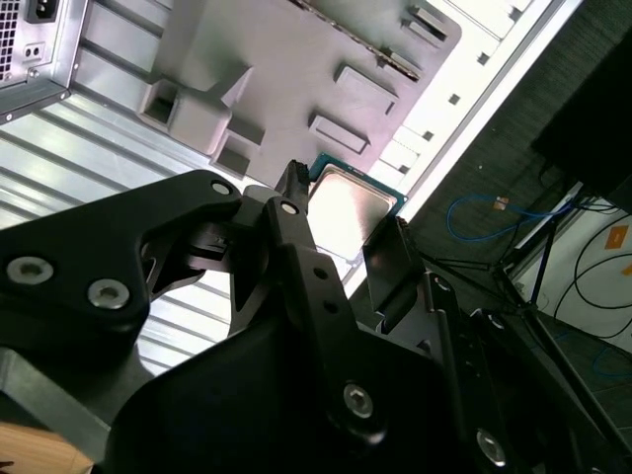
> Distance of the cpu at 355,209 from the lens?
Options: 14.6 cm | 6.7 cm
14.6 cm
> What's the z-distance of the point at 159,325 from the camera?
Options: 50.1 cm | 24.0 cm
50.1 cm
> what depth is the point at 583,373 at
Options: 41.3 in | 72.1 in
72.1 in
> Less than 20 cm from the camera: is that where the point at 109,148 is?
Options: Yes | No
No
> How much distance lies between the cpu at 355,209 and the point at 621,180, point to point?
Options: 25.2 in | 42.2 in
42.2 in
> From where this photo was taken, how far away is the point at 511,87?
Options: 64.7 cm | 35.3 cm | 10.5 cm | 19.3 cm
35.3 cm
